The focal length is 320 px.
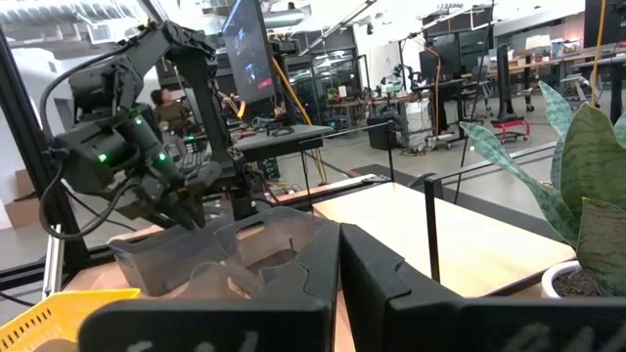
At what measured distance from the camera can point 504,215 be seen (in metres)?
2.076

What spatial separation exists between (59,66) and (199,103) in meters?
4.335

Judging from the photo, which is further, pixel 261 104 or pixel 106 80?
pixel 261 104

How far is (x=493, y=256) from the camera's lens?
1.262ft

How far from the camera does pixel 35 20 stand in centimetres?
334.3

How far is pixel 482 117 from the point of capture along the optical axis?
3.661 m

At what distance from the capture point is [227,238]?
55.2 cm

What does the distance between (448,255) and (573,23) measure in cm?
477.0

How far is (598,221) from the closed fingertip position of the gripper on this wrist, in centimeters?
20.1

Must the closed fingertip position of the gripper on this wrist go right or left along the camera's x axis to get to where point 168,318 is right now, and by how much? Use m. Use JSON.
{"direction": "left", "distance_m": 0.027}

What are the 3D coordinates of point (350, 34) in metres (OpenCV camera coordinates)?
(0.566, -2.076, 4.617)

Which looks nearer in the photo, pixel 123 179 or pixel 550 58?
pixel 123 179

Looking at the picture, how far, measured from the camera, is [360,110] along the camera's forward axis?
448.4 cm

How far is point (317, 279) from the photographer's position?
6.6 cm

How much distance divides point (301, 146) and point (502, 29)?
449.0 centimetres

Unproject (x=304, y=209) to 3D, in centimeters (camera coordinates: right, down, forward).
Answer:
(-1.7, 7.8, 76.4)

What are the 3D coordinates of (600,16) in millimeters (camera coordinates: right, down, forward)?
(2203, -1230, 2411)

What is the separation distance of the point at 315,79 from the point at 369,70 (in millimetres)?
836

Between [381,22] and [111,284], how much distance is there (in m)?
4.843

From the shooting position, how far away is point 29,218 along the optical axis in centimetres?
364.0

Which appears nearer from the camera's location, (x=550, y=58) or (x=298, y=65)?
(x=550, y=58)

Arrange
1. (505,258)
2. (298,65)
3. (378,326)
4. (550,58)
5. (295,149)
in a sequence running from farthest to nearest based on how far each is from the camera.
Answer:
(298,65), (550,58), (295,149), (505,258), (378,326)

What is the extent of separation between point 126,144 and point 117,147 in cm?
1.5

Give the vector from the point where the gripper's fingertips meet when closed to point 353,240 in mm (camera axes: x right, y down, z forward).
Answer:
(1, -1, -21)

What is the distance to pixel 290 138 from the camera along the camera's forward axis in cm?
111.9

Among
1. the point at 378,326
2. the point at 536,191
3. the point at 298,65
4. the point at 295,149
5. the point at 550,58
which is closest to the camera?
the point at 378,326

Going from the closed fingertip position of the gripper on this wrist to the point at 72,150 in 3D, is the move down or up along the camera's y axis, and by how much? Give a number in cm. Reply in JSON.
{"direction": "up", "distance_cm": 5.1}
